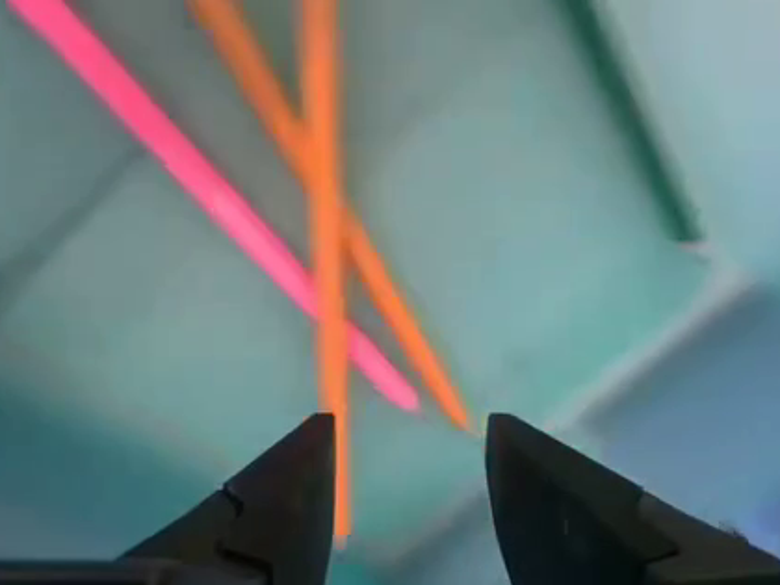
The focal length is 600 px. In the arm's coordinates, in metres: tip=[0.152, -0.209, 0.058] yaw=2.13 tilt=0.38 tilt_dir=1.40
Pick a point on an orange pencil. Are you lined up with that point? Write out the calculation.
Orange pencil: at (389, 303)
Where the gripper would land: (327, 266)
Gap right in the picture ≈ 0.018 m
Gap up in the picture ≈ -0.015 m
Picture right, in the arm's axes = (cos(yaw), sin(yaw)) = (cos(2.13), sin(2.13)) = (-0.531, 0.848)
Picture up, in the arm's axes = (-sin(yaw), cos(yaw)) = (-0.848, -0.531)
Move = gap right × picture right + gap up × picture up = 0.018 × (-0.531, 0.848) + (-0.015) × (-0.848, -0.531) = (0.003, 0.023) m
Goal = tip + move = (0.152, -0.209) + (0.003, 0.023) = (0.155, -0.186) m
Length of the move = √(0.003² + 0.023²) = 0.023 m
Lined up (within 0.02 m)? 0.023 ≥ 0.02, so no
